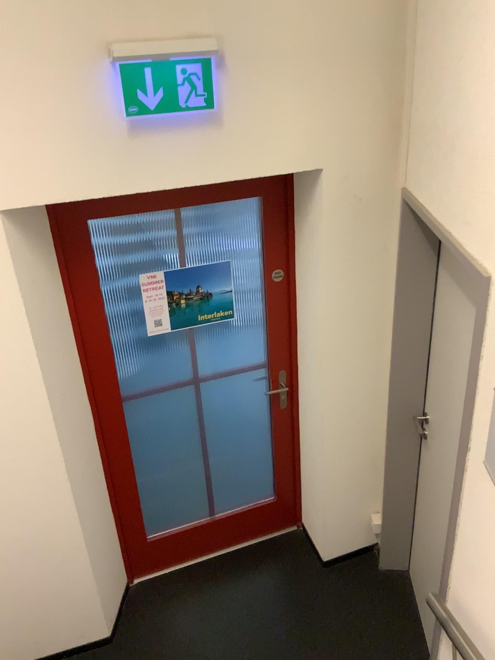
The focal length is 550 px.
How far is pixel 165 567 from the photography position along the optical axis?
3.01 metres

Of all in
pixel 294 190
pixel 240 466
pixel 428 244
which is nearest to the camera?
pixel 428 244

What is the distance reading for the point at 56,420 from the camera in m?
2.12

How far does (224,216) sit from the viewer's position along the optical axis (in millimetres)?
2422

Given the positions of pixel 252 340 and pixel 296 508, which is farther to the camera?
pixel 296 508

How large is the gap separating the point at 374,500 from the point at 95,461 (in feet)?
4.82

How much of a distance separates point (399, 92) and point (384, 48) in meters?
0.17

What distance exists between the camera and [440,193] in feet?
5.28

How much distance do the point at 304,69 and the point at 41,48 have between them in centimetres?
86

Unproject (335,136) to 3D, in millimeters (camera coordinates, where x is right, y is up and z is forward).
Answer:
(332, 696, 2053)

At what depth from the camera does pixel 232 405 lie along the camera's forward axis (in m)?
2.83

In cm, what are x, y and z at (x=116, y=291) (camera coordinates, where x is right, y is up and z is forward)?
(-56, 14, 237)

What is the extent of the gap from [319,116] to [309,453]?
1575 mm

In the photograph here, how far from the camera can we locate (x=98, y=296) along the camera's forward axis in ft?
7.62

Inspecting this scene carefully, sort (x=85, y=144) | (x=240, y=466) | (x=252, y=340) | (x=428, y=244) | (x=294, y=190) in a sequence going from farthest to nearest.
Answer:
(x=240, y=466) > (x=252, y=340) > (x=294, y=190) > (x=428, y=244) > (x=85, y=144)

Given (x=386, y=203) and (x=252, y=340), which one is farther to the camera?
(x=252, y=340)

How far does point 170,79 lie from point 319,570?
2501 mm

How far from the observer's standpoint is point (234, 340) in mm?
2684

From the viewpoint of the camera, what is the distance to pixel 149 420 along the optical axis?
2688 millimetres

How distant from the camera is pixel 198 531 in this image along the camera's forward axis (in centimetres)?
305

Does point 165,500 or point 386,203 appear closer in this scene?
point 386,203

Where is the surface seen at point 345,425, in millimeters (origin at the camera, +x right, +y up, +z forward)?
(480, -497, 2658)

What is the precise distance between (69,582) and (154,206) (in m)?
1.69
